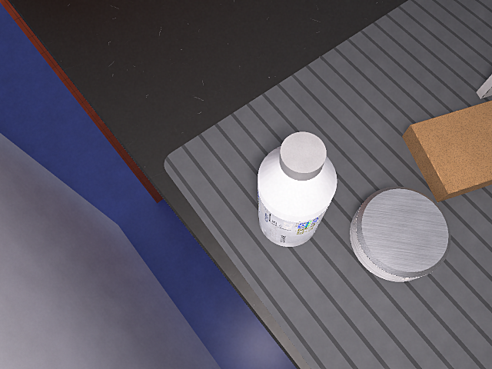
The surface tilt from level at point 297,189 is 59°.
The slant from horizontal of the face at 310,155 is 0°.
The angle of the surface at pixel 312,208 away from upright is 29°.
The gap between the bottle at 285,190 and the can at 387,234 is 31 mm.
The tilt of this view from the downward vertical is 22°.
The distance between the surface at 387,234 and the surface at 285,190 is 127 mm.
